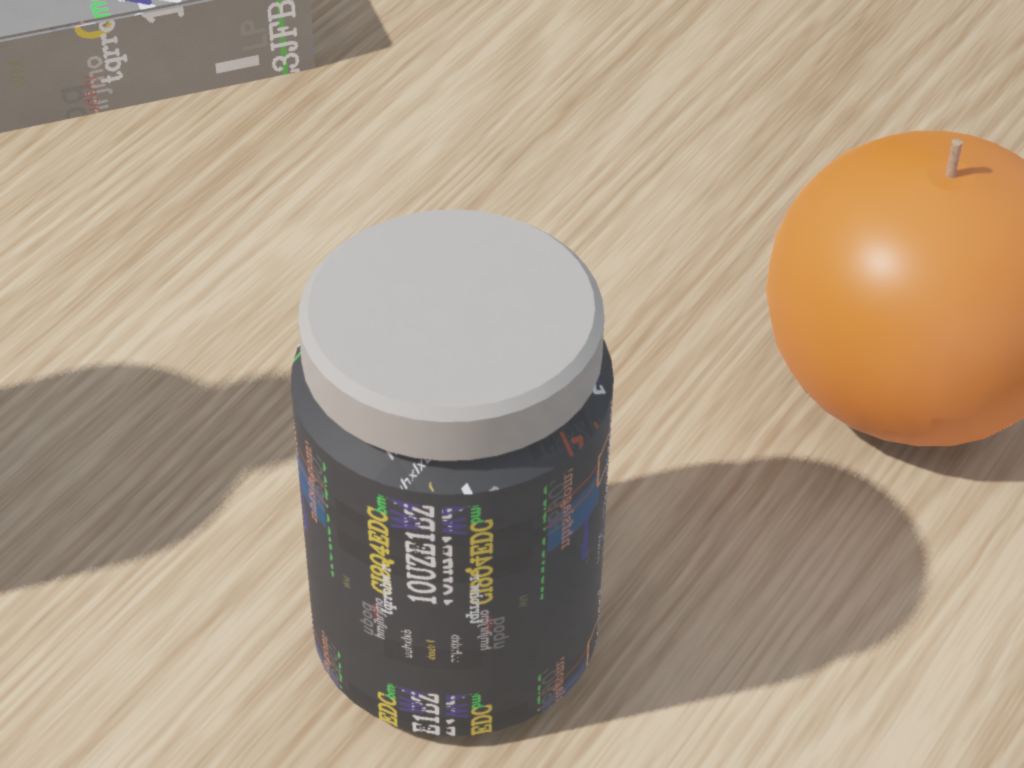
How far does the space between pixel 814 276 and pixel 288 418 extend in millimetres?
142

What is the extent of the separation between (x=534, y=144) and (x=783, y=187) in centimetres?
7.5

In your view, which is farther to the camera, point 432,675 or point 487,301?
point 432,675

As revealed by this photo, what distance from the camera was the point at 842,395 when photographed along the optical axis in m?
0.524

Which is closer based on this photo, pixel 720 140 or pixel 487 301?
pixel 487 301

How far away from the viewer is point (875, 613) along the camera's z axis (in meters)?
0.516

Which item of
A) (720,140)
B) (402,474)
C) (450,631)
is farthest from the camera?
(720,140)

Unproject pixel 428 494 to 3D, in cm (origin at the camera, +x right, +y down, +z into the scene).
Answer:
(-1.6, 2.2, 42.5)

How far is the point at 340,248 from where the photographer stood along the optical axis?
0.445 m

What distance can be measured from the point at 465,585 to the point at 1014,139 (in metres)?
0.278

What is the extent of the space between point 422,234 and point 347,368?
0.137ft

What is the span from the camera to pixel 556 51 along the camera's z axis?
2.200ft

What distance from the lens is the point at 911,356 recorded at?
508 mm

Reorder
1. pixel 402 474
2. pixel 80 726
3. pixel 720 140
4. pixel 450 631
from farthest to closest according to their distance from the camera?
pixel 720 140
pixel 80 726
pixel 450 631
pixel 402 474

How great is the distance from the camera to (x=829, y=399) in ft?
1.742

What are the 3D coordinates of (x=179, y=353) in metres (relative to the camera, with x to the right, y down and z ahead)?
(-0.089, -0.008, 0.576)

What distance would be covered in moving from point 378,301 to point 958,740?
0.171 meters

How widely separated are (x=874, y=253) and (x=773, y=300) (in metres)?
0.036

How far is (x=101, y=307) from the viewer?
0.588 metres

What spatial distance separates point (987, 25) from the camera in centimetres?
68.2

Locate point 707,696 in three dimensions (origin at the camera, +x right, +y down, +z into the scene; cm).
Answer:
(4.5, 7.2, 49.9)

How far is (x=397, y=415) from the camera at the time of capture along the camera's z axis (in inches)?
16.33

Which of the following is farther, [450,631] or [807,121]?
[807,121]
